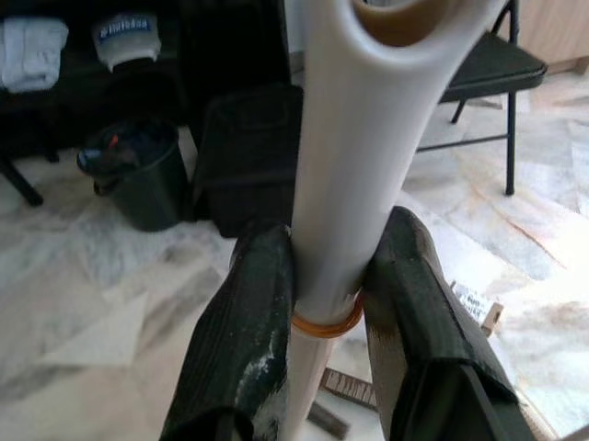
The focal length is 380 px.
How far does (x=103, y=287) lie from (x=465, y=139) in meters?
1.231

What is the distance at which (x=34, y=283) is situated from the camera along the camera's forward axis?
1.026 meters

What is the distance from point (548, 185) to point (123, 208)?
1.248 meters

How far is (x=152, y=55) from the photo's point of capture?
939 millimetres

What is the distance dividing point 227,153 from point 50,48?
522 millimetres

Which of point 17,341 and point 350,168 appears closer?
point 350,168

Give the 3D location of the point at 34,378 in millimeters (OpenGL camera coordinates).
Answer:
(-621, -374, -865)

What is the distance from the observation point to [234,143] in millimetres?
1013

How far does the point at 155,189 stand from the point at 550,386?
1.039 m

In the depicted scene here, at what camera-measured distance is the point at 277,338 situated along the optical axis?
61 millimetres

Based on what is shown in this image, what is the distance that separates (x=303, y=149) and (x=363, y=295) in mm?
43

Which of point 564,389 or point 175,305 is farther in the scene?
point 175,305

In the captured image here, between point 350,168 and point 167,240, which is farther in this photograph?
point 167,240

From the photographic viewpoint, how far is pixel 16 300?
39.16 inches

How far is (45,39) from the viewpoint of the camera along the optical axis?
94.2cm

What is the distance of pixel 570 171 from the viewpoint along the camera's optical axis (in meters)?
1.133

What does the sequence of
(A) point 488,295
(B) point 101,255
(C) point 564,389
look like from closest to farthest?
(C) point 564,389 → (A) point 488,295 → (B) point 101,255

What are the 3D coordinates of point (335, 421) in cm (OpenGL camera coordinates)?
(7.7, -41.3, -75.2)

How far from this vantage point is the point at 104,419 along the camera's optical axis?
0.803 m

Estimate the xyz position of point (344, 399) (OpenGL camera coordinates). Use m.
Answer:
(0.100, -0.380, -0.779)

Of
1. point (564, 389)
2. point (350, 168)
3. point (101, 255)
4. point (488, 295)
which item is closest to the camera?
point (350, 168)

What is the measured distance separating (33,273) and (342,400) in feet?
3.030

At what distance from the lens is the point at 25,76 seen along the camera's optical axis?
0.909 m
